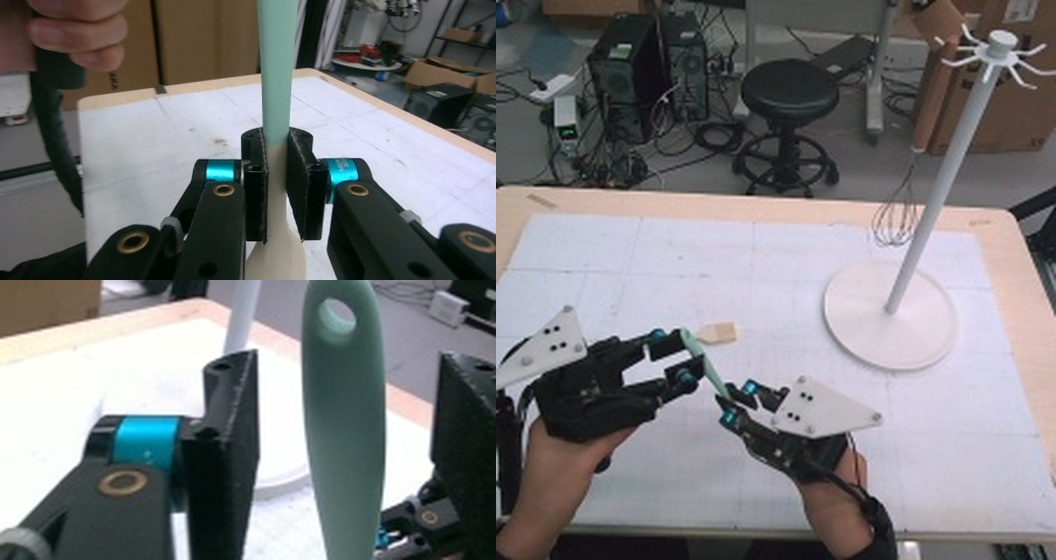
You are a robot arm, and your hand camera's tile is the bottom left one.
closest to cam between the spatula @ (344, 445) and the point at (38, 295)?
the spatula @ (344, 445)
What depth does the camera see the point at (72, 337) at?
59.9 cm
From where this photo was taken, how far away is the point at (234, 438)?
8.1 cm
